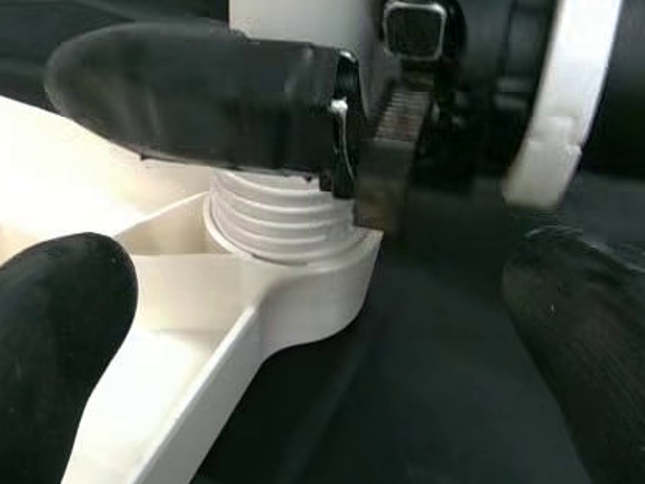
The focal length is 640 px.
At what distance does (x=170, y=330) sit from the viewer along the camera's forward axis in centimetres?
20.1

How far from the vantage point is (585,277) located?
0.083 m

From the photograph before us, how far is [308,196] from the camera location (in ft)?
0.587

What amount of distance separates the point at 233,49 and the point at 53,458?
0.273ft

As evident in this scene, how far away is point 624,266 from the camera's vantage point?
0.079m

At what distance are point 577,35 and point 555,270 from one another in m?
0.045

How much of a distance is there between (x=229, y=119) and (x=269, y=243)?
0.232 feet

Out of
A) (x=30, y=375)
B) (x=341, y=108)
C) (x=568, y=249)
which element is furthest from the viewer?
(x=341, y=108)

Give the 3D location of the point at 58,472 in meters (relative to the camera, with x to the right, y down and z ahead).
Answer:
(-0.030, 0.026, 0.071)

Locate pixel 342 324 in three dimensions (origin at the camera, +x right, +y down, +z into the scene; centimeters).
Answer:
(0.7, 2.8, 21.9)

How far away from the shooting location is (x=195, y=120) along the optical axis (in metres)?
0.125

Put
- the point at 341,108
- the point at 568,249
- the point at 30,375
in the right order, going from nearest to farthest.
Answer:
the point at 30,375 → the point at 568,249 → the point at 341,108

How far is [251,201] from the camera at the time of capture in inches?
7.15

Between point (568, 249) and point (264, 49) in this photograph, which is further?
point (264, 49)

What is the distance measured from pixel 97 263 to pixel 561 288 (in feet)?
0.207

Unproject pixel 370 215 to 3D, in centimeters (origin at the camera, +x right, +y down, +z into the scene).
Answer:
(0.9, -0.5, 11.9)

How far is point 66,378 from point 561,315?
0.207 feet

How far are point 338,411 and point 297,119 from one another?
0.112m

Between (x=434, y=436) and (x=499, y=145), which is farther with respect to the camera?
(x=434, y=436)

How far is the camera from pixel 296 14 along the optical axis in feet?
0.472

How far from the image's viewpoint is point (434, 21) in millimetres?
115

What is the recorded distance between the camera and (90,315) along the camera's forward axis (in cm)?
8.0
